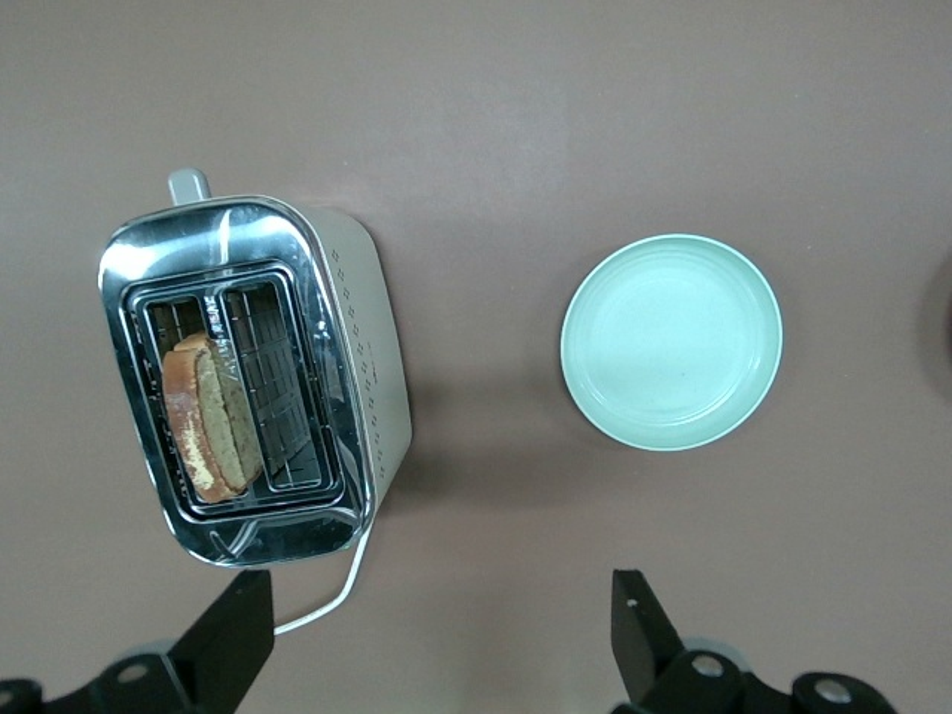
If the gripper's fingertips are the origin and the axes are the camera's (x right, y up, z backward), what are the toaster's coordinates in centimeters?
[-11.6, 11.3, -19.5]
